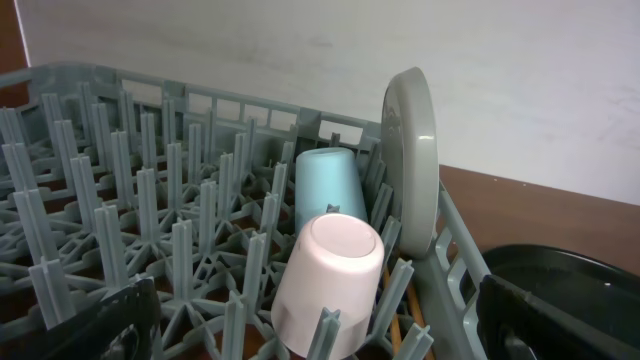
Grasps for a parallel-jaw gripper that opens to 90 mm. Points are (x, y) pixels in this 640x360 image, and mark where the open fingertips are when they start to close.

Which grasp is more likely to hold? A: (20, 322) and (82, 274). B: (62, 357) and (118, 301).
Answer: A

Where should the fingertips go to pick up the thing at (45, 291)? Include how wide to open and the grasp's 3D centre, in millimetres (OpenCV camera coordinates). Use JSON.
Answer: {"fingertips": [[20, 310], [83, 285]], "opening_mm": 33, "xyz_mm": [-178, 78, 215]}

